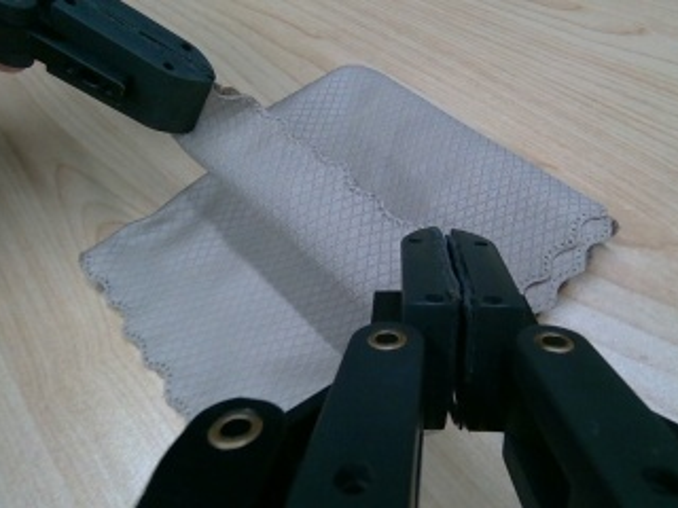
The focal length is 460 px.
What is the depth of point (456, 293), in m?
0.079
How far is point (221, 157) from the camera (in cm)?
13.8
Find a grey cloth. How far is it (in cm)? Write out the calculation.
Location: (240, 278)
Opposite edges: (112, 302), (508, 152)
Size in the image = √((508 - 112)² + (302 - 152)²) = 423 px
Physical size ≈ 14.1 cm
Depth = focal length · physical size / size in the image = 460 · 14.1 / 423 = 15.3 cm
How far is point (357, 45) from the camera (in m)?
0.221
